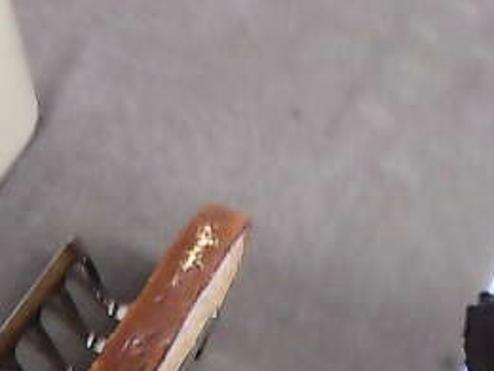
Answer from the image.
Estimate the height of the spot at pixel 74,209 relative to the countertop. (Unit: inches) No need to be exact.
Roughly 0 in.
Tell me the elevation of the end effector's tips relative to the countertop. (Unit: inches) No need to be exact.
Roughly 11 in.
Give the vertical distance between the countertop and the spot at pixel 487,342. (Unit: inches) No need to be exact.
Roughly 11 in.
